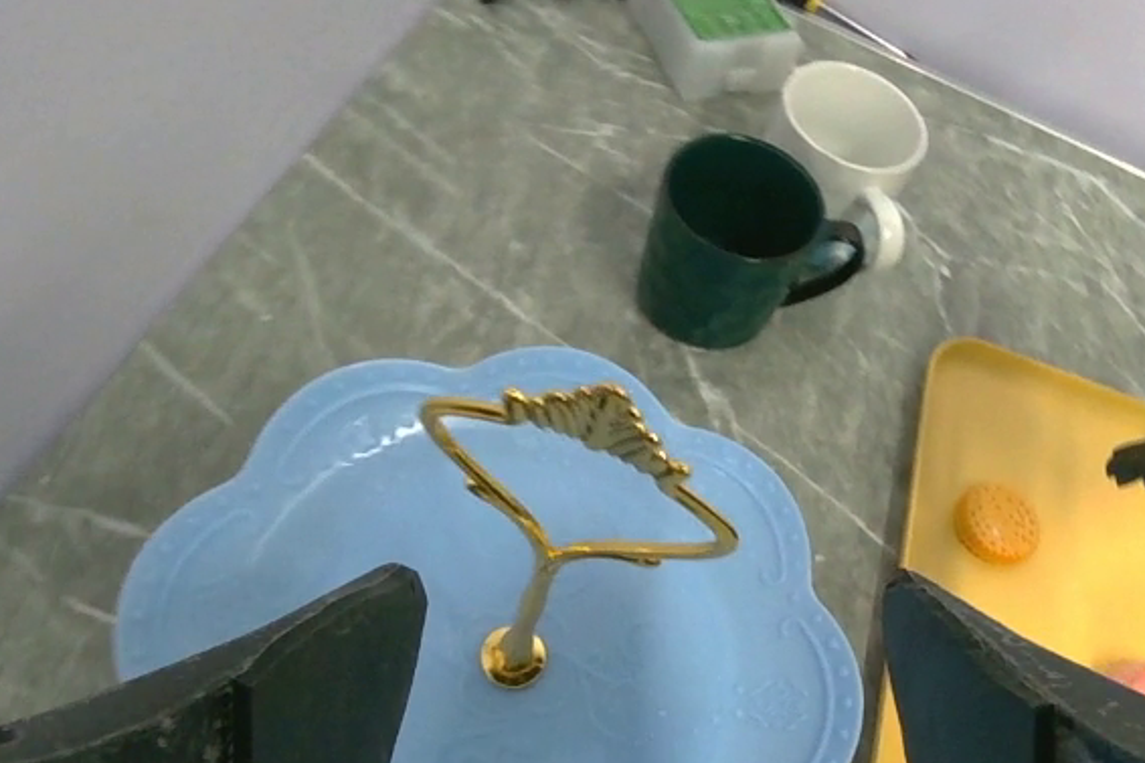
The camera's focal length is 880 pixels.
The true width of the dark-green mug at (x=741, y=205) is 4.4 inches.
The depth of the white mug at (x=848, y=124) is 21.0 inches.
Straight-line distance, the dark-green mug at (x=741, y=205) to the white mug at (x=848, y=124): 3.9 inches.
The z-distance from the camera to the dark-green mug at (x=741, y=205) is 19.5 inches.
